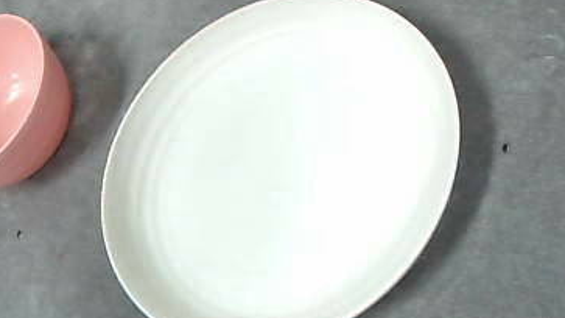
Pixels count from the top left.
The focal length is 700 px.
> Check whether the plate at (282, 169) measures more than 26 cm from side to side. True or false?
false
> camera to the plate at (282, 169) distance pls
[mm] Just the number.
377
